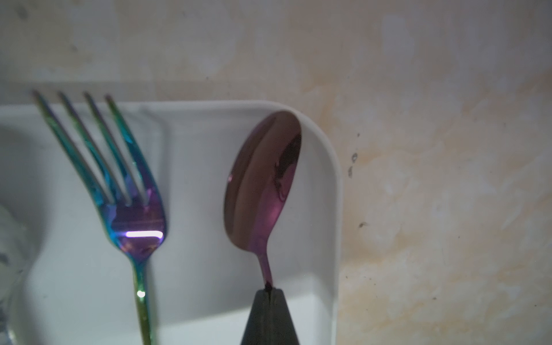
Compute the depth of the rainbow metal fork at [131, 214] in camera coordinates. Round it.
8 cm
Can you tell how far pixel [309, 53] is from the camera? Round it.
8 cm
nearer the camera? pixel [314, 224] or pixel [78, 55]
pixel [78, 55]
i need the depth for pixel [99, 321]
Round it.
9 cm
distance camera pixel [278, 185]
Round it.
8 cm
